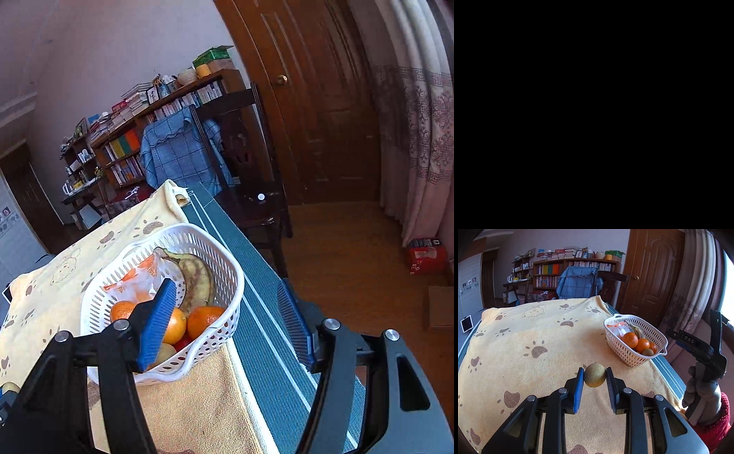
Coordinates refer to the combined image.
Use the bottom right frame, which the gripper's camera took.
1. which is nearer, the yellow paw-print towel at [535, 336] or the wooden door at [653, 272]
the yellow paw-print towel
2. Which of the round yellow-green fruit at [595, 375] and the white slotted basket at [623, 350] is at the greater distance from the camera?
the white slotted basket
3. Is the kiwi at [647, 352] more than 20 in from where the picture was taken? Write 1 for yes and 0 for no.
0
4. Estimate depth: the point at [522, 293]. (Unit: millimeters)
approximately 2193 mm
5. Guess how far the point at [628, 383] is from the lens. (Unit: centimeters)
approximately 22.1 cm
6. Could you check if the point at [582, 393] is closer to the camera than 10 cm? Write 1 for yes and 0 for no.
0
